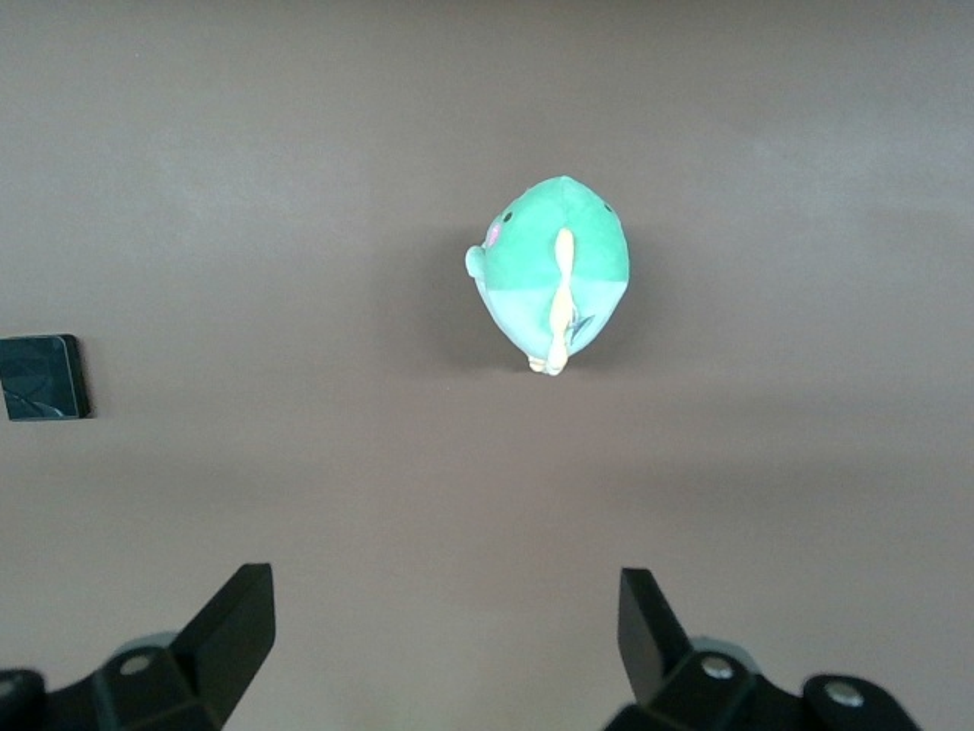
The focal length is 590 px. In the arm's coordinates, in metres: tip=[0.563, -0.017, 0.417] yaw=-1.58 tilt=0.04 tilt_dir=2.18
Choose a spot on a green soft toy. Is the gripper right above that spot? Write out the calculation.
Green soft toy: at (550, 267)
Spot straight below the gripper: (489, 369)
Offset right in the image ≈ 0.046 m
Offset up in the image ≈ 0.092 m
Image right, in the arm's axes = (cos(yaw), sin(yaw)) = (cos(-1.58), sin(-1.58)) = (-0.009, -1.000)
Image up, in the arm's axes = (-sin(yaw), cos(yaw)) = (1.000, -0.009)
Move = offset right × image right + offset up × image up = 0.046 × (-0.009, -1.000) + 0.092 × (1.000, -0.009) = (0.092, -0.047) m
Goal = tip + move = (0.563, -0.017) + (0.092, -0.047) = (0.655, -0.064) m
Length of the move = √(0.092² + (-0.047)²) = 0.103 m
Lined up (within 0.02 m)? 0.103 ≥ 0.02, so no
